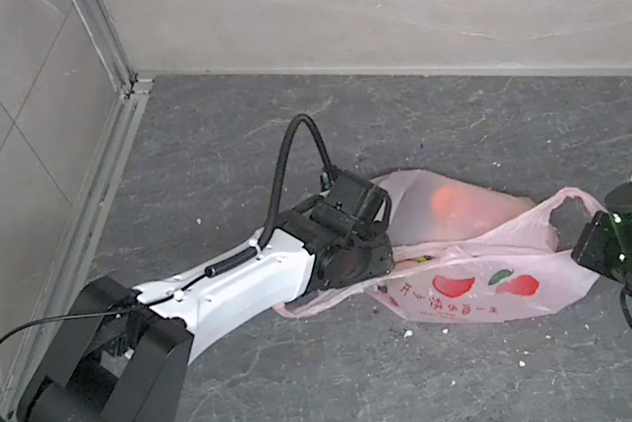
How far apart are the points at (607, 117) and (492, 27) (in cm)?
26.6
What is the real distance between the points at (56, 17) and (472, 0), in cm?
69.9
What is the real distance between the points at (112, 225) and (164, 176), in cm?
11.3
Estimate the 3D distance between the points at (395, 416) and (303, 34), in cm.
67.9
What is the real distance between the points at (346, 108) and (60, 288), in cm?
54.4
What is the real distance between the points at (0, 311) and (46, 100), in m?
0.32
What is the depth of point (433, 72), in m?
1.25
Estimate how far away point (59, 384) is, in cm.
46.0
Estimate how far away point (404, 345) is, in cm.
90.1
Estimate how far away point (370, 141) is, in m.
1.13
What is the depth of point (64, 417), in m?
0.46
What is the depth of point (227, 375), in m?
0.88
